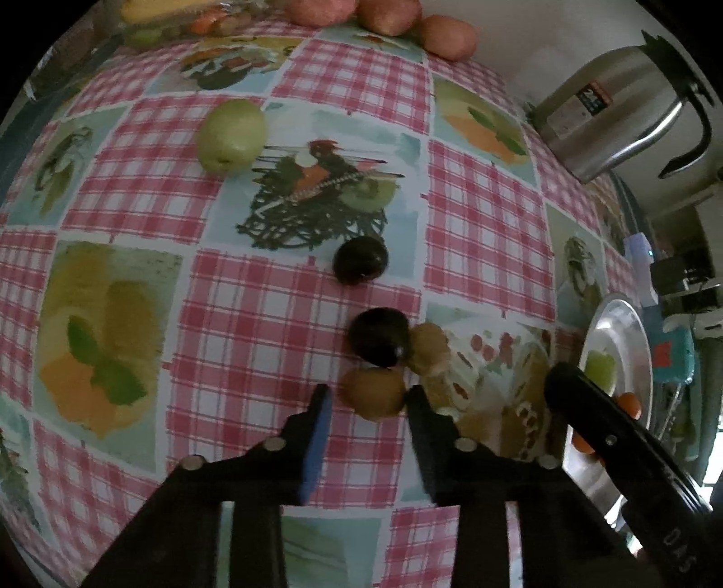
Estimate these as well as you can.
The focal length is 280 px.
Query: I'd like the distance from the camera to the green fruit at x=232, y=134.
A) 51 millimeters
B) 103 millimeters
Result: B)
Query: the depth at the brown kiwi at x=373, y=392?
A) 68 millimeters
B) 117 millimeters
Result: B)
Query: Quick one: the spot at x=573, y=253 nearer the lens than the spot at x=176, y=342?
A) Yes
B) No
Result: B)
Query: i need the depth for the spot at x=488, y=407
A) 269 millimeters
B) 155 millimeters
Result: B)
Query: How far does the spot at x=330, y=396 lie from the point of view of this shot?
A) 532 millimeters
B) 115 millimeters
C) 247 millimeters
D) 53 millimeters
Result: B)
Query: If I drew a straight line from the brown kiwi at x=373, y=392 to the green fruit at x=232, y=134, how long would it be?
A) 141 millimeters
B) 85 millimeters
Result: A)
